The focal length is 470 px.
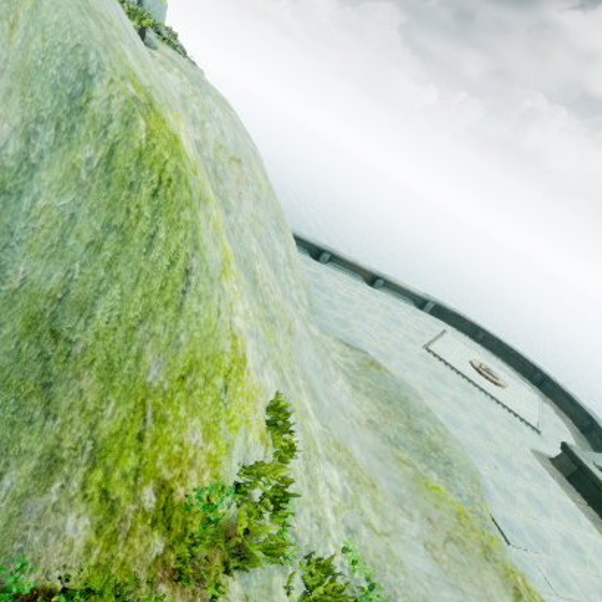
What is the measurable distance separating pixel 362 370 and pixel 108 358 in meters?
12.0

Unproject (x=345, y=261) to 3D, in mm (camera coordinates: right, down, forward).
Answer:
(2229, -2091, 26135)

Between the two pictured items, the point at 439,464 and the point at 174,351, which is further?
the point at 439,464

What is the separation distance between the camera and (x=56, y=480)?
3.80m

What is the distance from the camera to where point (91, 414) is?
4030mm

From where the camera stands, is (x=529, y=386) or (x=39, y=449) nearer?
(x=39, y=449)

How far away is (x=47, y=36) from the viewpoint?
348cm

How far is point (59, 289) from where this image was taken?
3.82m

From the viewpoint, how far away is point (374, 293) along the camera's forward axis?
26441 mm

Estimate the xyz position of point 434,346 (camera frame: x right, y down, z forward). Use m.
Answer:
(6.19, 2.23, 23.43)

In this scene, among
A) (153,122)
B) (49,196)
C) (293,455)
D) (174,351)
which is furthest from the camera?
(293,455)

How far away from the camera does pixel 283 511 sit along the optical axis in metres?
6.01

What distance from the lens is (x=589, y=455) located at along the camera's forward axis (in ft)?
62.0

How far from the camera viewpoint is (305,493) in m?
7.24

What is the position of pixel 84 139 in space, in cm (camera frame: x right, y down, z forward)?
(-182, -135, 378)

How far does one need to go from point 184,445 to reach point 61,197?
2.78 meters

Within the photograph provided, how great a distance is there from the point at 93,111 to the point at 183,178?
1.05m

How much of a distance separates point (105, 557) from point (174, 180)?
358 centimetres

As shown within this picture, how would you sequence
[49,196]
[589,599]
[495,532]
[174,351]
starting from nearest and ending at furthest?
[49,196] < [174,351] < [495,532] < [589,599]

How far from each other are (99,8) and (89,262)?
253 cm

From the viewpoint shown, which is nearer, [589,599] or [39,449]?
[39,449]

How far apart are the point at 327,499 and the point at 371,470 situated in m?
2.35

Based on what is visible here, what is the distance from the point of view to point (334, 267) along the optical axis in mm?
26235
